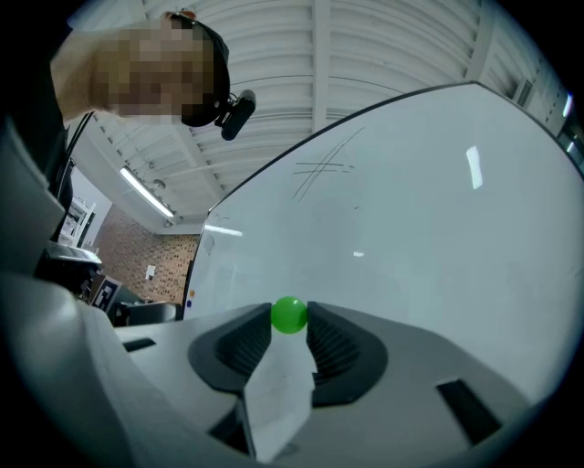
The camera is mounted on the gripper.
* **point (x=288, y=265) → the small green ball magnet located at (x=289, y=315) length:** 5.0 inches
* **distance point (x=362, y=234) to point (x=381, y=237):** 1.0 inches
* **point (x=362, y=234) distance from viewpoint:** 6.9 inches
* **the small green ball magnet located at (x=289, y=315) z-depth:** 4.0 inches
